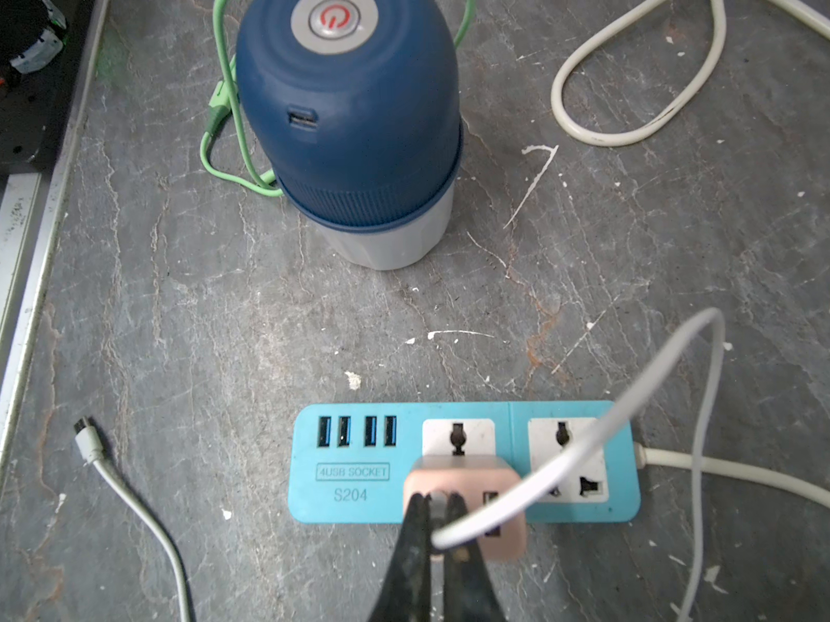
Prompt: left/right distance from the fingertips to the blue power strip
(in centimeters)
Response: left: 4 cm

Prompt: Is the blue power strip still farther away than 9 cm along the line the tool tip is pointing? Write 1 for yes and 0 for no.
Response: 0

